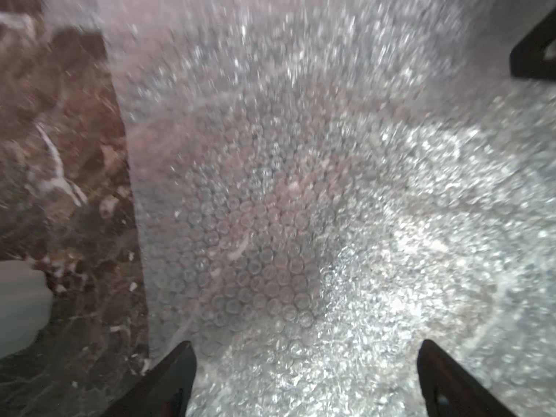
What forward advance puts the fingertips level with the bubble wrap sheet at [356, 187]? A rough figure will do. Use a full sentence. Counting only the direction the gripper points, the bubble wrap sheet is ahead of the jaw tips by 11 centimetres.
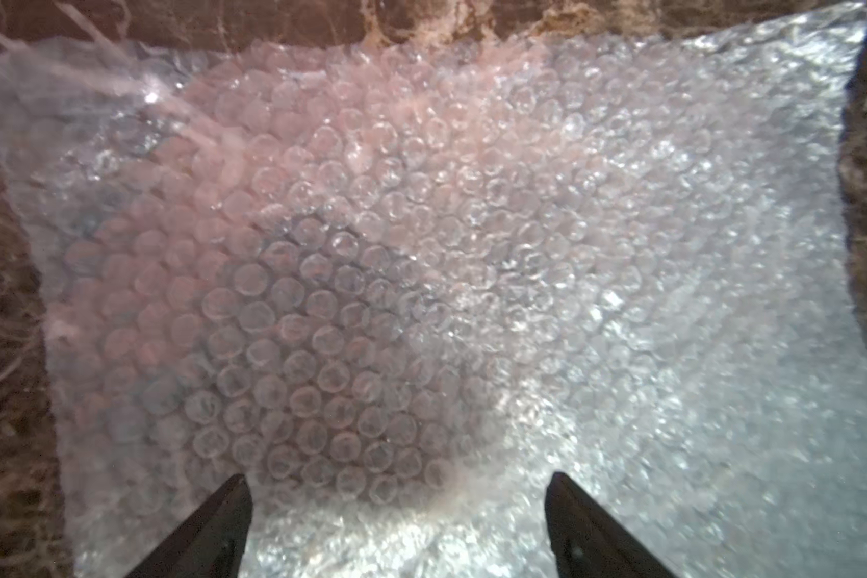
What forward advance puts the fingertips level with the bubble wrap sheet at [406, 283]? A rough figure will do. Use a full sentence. Counting only the direction the gripper points, the bubble wrap sheet is ahead of the jaw tips by 5 centimetres.
